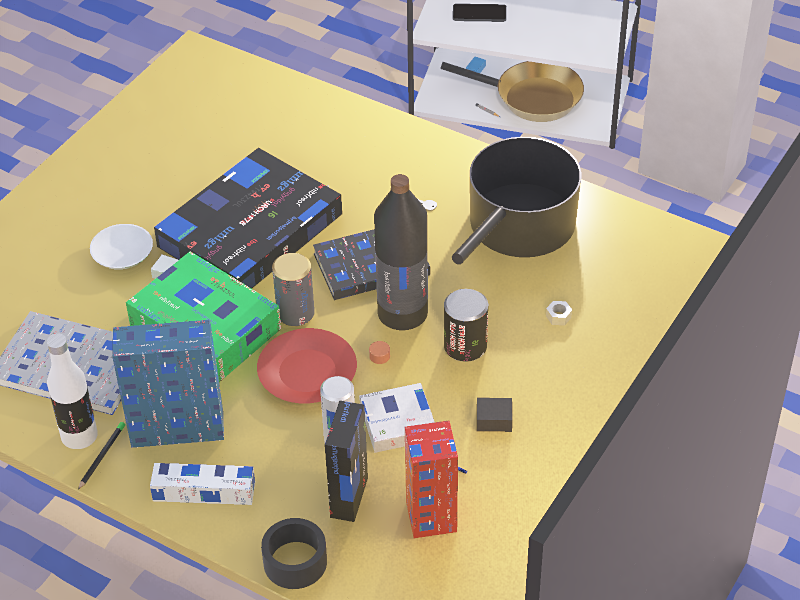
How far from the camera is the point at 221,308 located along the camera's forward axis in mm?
2911

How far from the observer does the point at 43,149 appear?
15.385 ft

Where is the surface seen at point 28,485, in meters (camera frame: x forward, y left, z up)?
(3.895, 0.847, -0.423)

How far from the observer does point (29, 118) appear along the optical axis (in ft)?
15.684

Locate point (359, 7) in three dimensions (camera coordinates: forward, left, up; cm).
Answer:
(510.7, 12.1, 87.5)

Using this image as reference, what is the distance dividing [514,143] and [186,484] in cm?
91.1

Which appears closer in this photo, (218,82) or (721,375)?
(721,375)

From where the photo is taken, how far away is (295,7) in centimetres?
511.2

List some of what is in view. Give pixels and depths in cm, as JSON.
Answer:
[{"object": "block", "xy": [494, 414], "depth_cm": 278.0}]

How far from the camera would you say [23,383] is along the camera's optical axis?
2857mm

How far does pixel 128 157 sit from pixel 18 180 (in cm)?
142.7

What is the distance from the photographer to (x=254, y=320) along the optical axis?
2.890m

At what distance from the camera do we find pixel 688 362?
7.964 feet

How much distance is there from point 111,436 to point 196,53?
3.313 ft

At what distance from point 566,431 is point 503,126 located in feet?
6.681

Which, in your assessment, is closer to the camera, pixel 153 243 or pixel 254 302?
pixel 254 302

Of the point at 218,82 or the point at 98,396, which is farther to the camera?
the point at 218,82

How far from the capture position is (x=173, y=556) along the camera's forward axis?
375.4 cm
